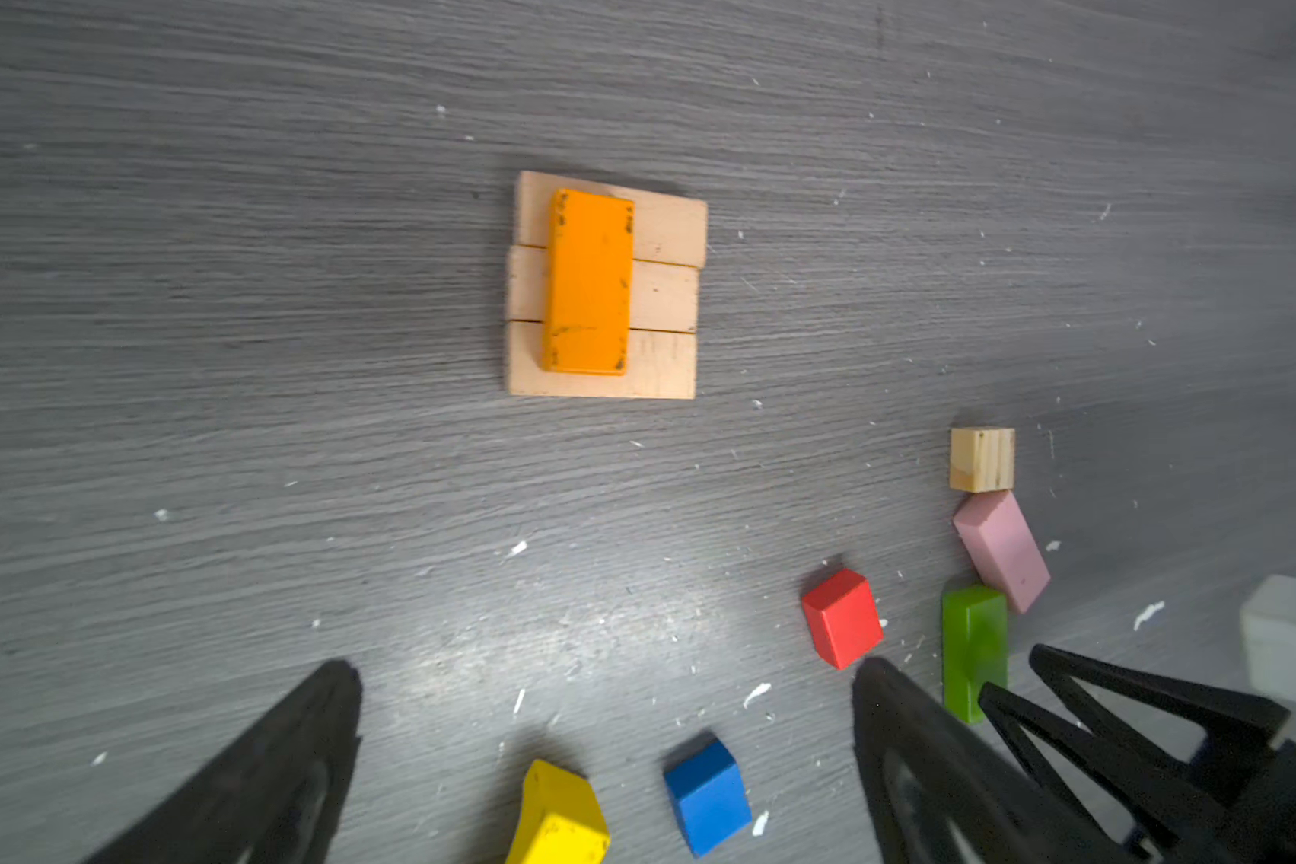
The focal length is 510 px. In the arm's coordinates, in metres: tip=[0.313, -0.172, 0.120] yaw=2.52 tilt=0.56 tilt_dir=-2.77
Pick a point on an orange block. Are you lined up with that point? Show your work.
Orange block: pixel (589, 304)
Going straight down, the gripper lands at: (498, 544)
Gap right in the picture ≈ 0.027 m
Gap up in the picture ≈ 0.082 m
Picture right, in the arm's axes = (cos(yaw), sin(yaw)) = (cos(2.52), sin(2.52)) = (-0.813, 0.582)
Picture up, in the arm's axes = (-sin(yaw), cos(yaw)) = (-0.582, -0.813)
Move = gap right × picture right + gap up × picture up = 0.027 × (-0.813, 0.582) + 0.082 × (-0.582, -0.813) = (-0.070, -0.051) m
New position = tip + move = (0.313, -0.172) + (-0.070, -0.051) = (0.243, -0.223) m
Distance to move = √((-0.070)² + (-0.051)²) = 0.087 m
Lined up (within 0.02 m)? 0.087 ≥ 0.02, so no
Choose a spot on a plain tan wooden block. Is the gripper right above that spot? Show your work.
Plain tan wooden block: pixel (985, 447)
Going straight down, the gripper lands at: (498, 544)
Gap right in the picture ≈ 0.243 m
Gap up in the picture ≈ 0.028 m
Picture right, in the arm's axes = (cos(yaw), sin(yaw)) = (cos(2.52), sin(2.52)) = (-0.813, 0.582)
Picture up, in the arm's axes = (-sin(yaw), cos(yaw)) = (-0.582, -0.813)
Move = gap right × picture right + gap up × picture up = 0.243 × (-0.813, 0.582) + 0.028 × (-0.582, -0.813) = (-0.214, 0.119) m
New position = tip + move = (0.313, -0.172) + (-0.214, 0.119) = (0.099, -0.053) m
Distance to move = √((-0.214)² + 0.119²) = 0.245 m
Lined up (within 0.02 m)? 0.245 ≥ 0.02, so no
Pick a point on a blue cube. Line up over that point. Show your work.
Blue cube: pixel (705, 783)
Going straight down, the gripper lands at: (498, 544)
Gap right in the picture ≈ 0.083 m
Gap up in the picture ≈ -0.099 m
Picture right, in the arm's axes = (cos(yaw), sin(yaw)) = (cos(2.52), sin(2.52)) = (-0.813, 0.582)
Picture up, in the arm's axes = (-sin(yaw), cos(yaw)) = (-0.582, -0.813)
Move = gap right × picture right + gap up × picture up = 0.083 × (-0.813, 0.582) + (-0.099) × (-0.582, -0.813) = (-0.010, 0.129) m
New position = tip + move = (0.313, -0.172) + (-0.010, 0.129) = (0.303, -0.043) m
Distance to move = √((-0.010)² + 0.129²) = 0.129 m
Already lined up (within 0.02 m)? 0.129 ≥ 0.02, so no
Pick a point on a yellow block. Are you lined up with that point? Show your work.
Yellow block: pixel (563, 836)
Going straight down, the gripper lands at: (498, 544)
Gap right in the picture ≈ 0.018 m
Gap up in the picture ≈ -0.092 m
Picture right, in the arm's axes = (cos(yaw), sin(yaw)) = (cos(2.52), sin(2.52)) = (-0.813, 0.582)
Picture up, in the arm's axes = (-sin(yaw), cos(yaw)) = (-0.582, -0.813)
Move = gap right × picture right + gap up × picture up = 0.018 × (-0.813, 0.582) + (-0.092) × (-0.582, -0.813) = (0.039, 0.085) m
New position = tip + move = (0.313, -0.172) + (0.039, 0.085) = (0.352, -0.087) m
Distance to move = √(0.039² + 0.085²) = 0.094 m
Lined up (within 0.02 m)? 0.094 ≥ 0.02, so no
